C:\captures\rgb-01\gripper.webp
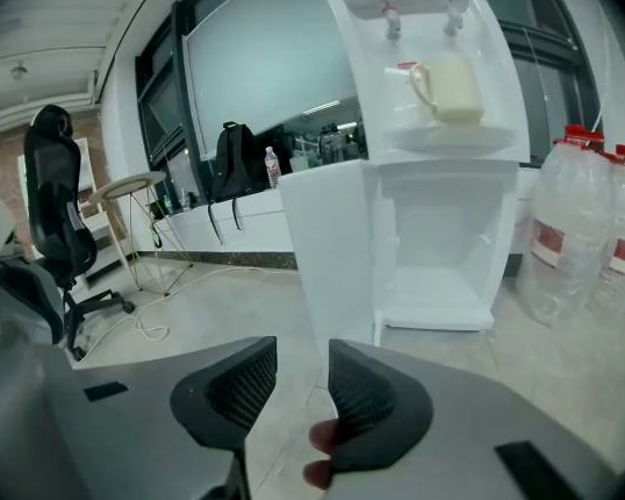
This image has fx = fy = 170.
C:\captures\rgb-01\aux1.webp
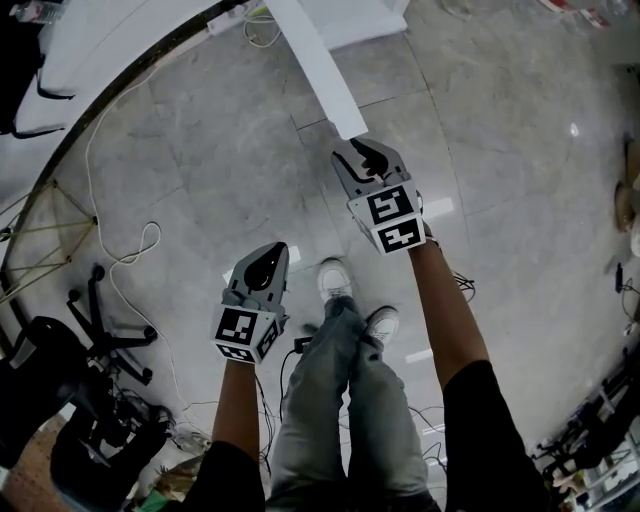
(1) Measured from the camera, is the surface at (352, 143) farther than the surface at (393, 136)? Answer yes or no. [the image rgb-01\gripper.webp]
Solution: Yes
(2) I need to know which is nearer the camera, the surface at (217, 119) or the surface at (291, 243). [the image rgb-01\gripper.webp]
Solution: The surface at (291, 243)
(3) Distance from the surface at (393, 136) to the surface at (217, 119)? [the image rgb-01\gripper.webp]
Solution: About 142.6 centimeters
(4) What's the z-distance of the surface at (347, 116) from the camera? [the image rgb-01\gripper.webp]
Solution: About 84.4 centimeters
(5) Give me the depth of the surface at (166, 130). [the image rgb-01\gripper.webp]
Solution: About 124.6 centimeters
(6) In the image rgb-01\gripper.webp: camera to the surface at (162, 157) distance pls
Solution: About 137.0 centimeters
